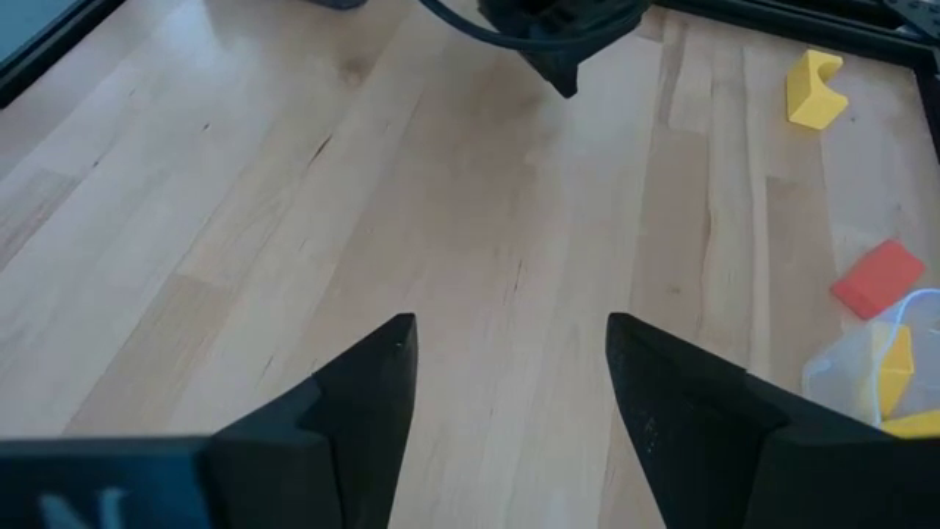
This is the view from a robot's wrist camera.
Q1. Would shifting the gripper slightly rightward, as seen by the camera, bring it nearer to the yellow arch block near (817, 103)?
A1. Yes

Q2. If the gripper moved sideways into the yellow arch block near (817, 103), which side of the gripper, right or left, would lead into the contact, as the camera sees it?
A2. Right

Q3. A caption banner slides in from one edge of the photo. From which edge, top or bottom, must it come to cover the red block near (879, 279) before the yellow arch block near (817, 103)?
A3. Bottom

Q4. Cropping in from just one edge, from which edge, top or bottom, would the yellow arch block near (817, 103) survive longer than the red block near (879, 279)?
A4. Bottom

